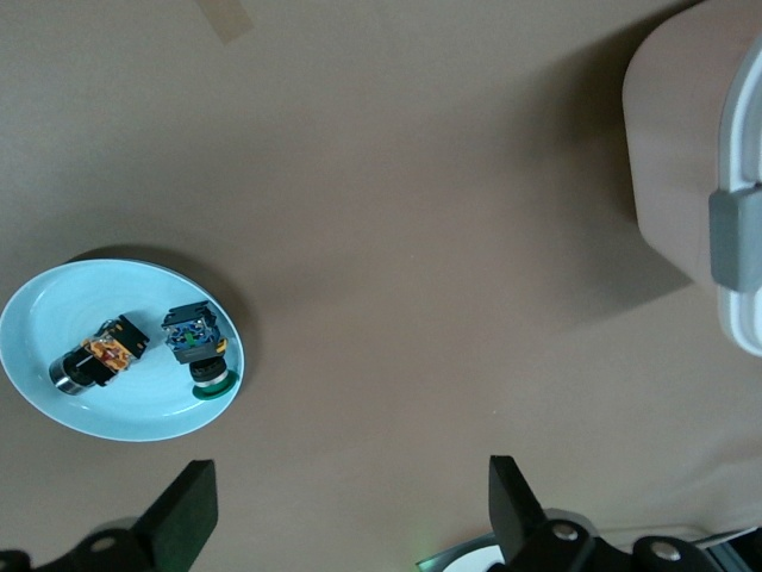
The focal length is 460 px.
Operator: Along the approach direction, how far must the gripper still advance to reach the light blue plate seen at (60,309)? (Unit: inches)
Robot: 8.1 in
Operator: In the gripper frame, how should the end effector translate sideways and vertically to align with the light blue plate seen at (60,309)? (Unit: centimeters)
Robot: 25.0 cm to the left, 3.0 cm up
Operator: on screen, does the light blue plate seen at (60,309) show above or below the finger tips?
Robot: above
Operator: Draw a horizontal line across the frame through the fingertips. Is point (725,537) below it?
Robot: yes
